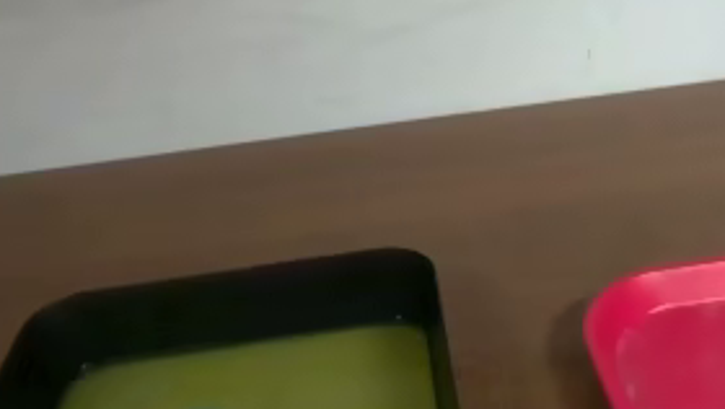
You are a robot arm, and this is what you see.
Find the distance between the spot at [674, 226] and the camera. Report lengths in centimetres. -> 44.5 cm.
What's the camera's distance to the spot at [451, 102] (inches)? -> 24.2 in.
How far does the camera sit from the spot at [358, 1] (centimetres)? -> 58.2 cm.
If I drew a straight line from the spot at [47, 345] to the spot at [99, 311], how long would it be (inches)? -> 1.0 in.
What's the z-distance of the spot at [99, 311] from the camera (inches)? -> 15.7 in.
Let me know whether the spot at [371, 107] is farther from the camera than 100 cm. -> No.
